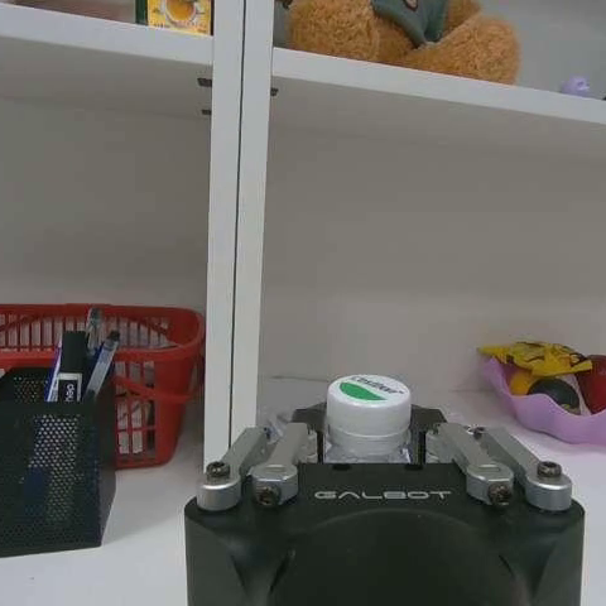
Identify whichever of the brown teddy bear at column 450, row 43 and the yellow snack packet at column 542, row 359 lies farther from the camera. yellow snack packet
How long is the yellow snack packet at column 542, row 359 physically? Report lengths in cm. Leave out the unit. 11.9
